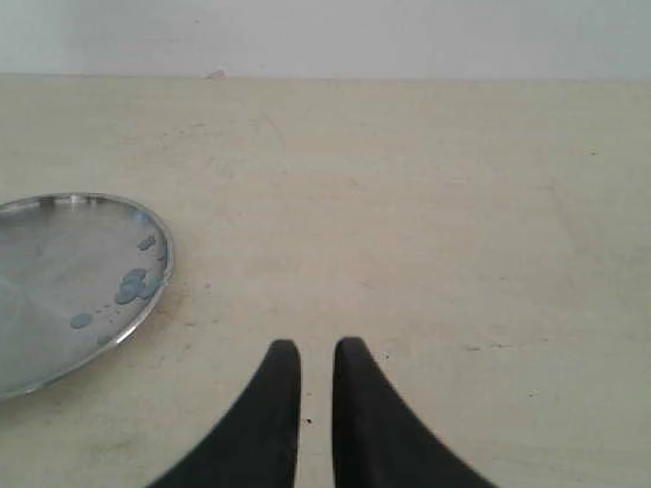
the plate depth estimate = 16 inches
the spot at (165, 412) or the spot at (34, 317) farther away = the spot at (34, 317)
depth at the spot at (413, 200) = 18 inches
